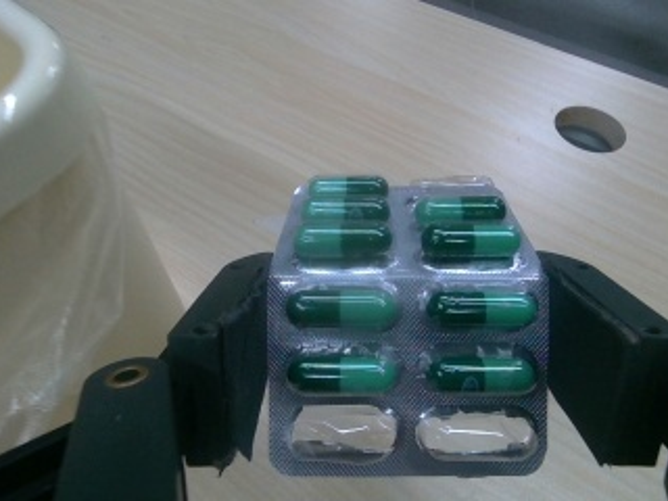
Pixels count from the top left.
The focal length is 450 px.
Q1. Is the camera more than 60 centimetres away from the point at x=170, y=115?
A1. no

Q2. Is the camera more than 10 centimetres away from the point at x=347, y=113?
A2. yes

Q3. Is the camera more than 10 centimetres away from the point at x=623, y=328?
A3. no

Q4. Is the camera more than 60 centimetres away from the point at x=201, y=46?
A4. no

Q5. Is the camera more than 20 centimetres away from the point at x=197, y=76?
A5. yes

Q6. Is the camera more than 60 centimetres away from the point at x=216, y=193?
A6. no

